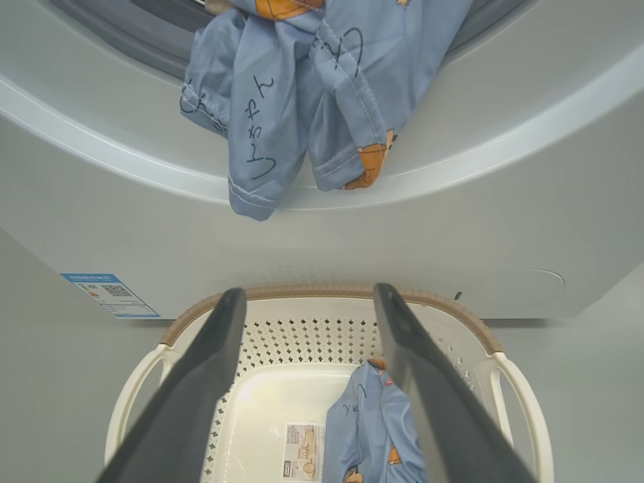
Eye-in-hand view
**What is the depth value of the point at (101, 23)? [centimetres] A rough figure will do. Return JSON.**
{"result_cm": 19}

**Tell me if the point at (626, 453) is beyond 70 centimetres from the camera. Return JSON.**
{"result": false}

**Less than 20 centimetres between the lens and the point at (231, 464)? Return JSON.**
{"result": false}

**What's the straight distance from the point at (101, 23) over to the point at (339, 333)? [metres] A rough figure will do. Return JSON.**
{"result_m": 0.32}

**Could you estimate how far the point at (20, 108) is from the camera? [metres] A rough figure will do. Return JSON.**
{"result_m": 0.21}

